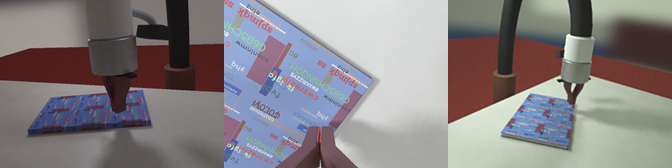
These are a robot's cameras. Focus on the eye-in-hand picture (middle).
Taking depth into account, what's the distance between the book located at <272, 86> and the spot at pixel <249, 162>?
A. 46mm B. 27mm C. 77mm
C
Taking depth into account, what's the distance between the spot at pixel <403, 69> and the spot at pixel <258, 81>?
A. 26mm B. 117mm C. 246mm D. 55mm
B
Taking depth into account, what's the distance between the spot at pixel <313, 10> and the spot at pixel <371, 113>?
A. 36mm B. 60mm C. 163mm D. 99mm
D
